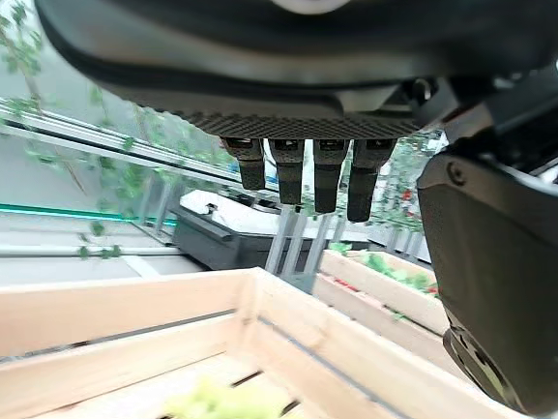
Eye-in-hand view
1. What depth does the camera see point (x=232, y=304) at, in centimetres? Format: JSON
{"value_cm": 45.9}
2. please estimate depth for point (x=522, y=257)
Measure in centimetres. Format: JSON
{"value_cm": 6.6}
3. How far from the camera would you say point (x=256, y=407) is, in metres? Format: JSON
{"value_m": 0.301}
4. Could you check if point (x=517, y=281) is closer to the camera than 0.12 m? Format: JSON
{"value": true}
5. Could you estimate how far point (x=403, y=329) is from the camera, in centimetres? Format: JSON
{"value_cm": 62.9}
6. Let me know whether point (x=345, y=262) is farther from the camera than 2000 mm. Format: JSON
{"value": false}
